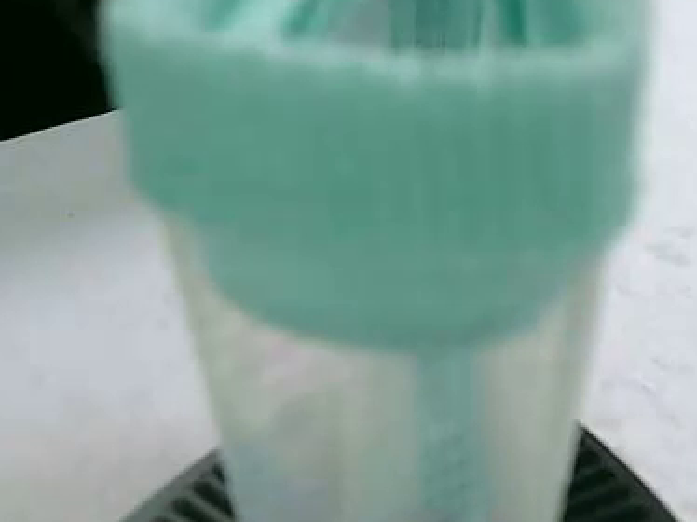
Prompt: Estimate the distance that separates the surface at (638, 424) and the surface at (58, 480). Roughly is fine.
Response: 19 cm

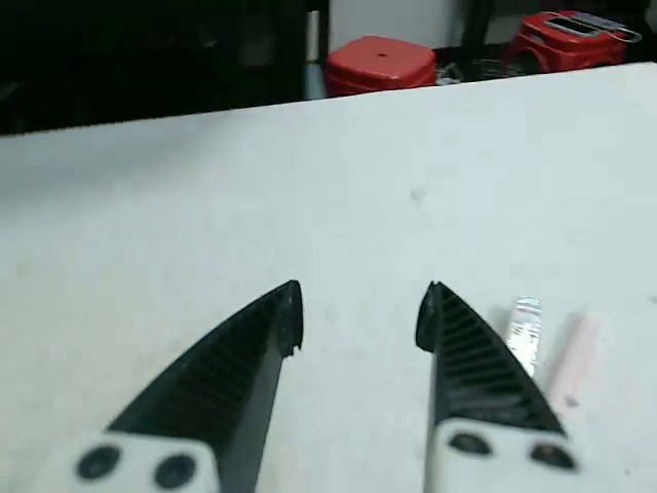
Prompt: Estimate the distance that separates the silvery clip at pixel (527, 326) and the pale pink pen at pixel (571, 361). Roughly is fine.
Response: 3 cm

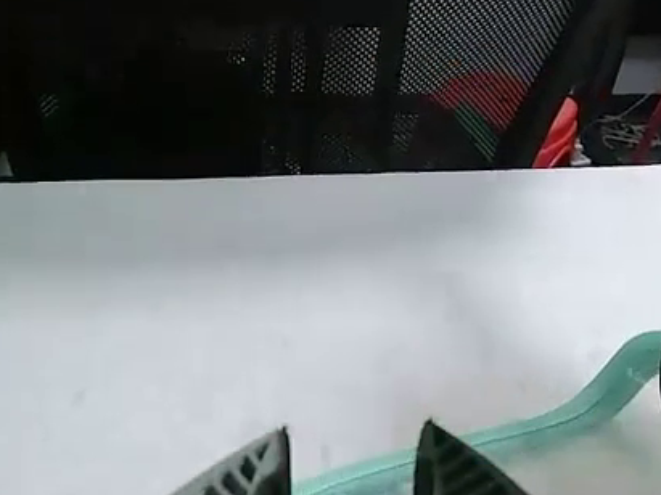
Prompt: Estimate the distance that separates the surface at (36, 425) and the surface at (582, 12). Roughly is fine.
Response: 53 cm

